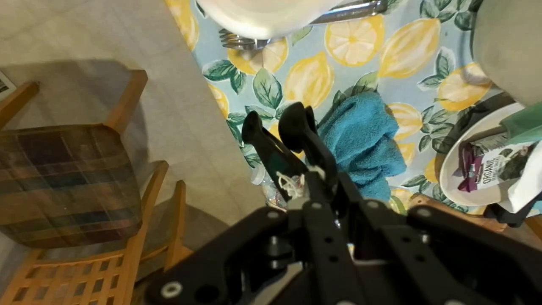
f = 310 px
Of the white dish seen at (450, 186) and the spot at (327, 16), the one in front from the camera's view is the spot at (327, 16).
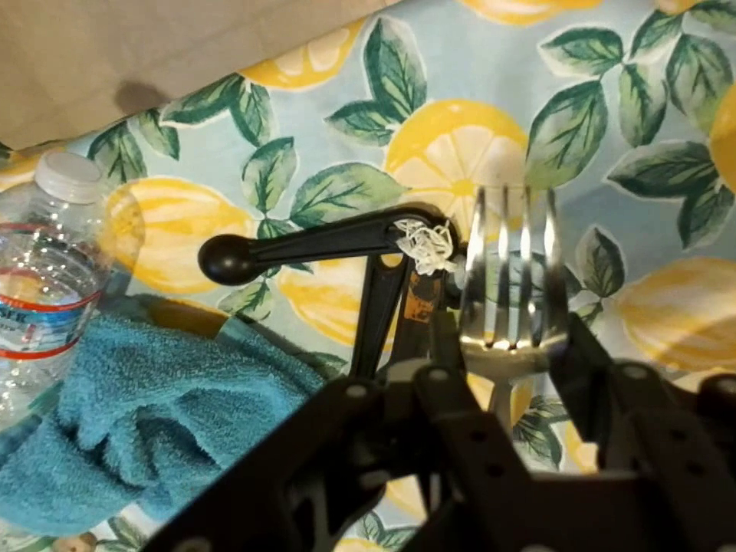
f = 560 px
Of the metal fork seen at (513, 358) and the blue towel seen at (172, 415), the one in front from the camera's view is the metal fork.
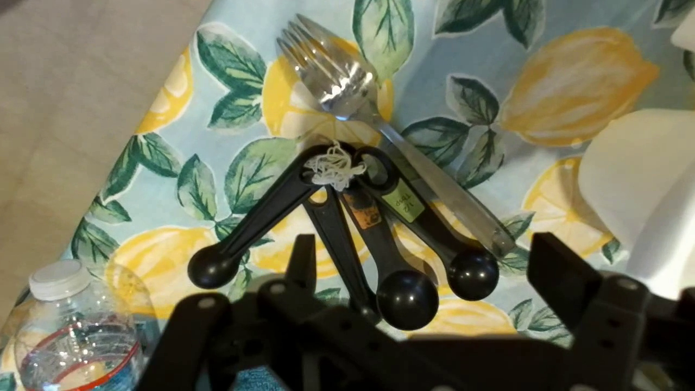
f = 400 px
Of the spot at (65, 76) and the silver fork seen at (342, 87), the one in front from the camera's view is the silver fork seen at (342, 87).
